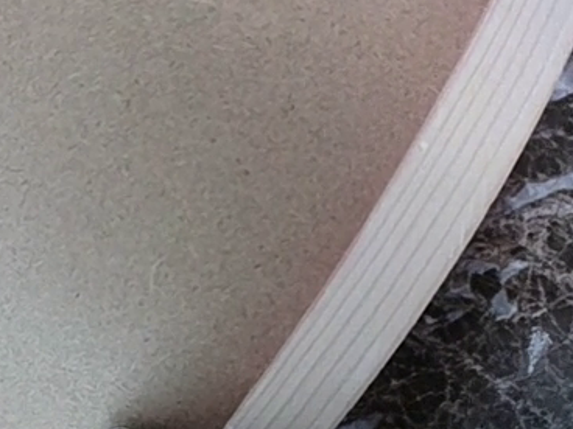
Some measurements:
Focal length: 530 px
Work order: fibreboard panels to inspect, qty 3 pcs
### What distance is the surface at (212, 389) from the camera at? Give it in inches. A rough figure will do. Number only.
4

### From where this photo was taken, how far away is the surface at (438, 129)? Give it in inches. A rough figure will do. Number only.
3

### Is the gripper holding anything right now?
No gripper fingers are visible, so I can't tell from this view.

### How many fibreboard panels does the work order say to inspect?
3 pcs

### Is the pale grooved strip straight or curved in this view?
It curves gently along its length.

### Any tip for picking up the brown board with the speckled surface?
Grip it gently and avoid scuffing the face.

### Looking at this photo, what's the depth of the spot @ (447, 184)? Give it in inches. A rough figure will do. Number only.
3

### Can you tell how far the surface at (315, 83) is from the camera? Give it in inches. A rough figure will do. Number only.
4

